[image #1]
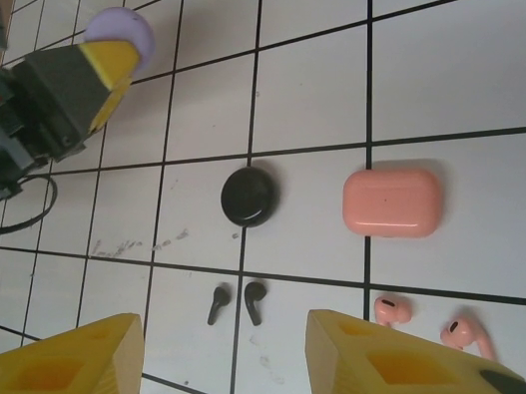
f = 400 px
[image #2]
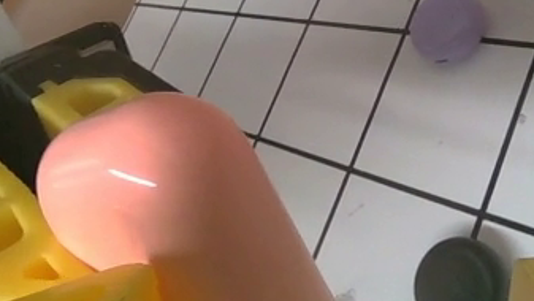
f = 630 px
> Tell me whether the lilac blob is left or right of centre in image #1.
Left
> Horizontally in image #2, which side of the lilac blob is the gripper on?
Left
